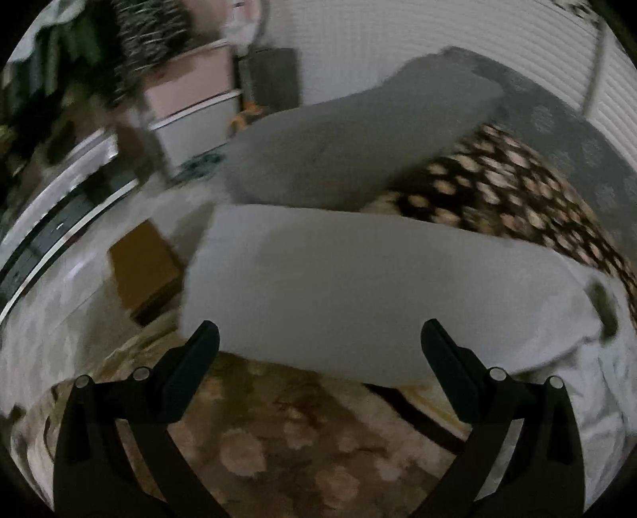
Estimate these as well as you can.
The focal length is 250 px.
range to the brown box near column 143, row 263 (centimeters) = 52
the surface at column 218, row 233 depth estimate (centimeters) = 21
depth excess of the surface at column 407, row 201 over the flowered rug near column 298, row 438 (centimeters) = 14
closer: the surface at column 394, row 343 or the grey bolster near column 358, row 139 = surface at column 394, row 343
range the grey bolster near column 358, row 139 to the surface at column 407, row 201 (centimeters) = 12
depth reading for the surface at column 315, row 292 (centimeters) = 19
